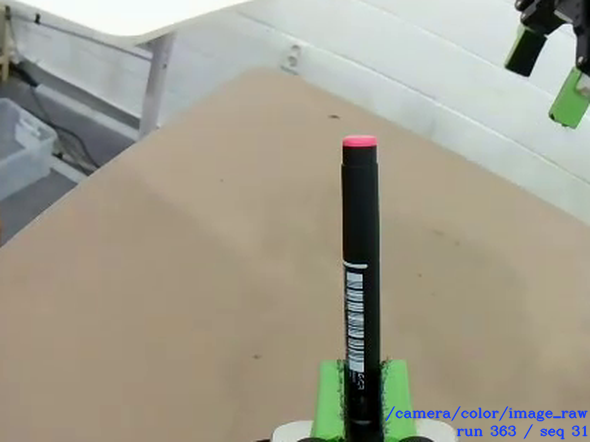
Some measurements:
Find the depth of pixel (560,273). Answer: about 540 mm
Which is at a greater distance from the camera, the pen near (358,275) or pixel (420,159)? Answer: pixel (420,159)
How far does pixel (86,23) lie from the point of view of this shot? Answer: about 675 mm
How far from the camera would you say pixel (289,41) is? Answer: about 1630 mm
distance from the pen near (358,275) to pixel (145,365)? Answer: about 232 mm
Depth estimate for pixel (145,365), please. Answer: about 313 mm
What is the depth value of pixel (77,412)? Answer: about 273 mm
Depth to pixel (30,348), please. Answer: about 294 mm
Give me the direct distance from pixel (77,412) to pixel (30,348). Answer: about 55 mm
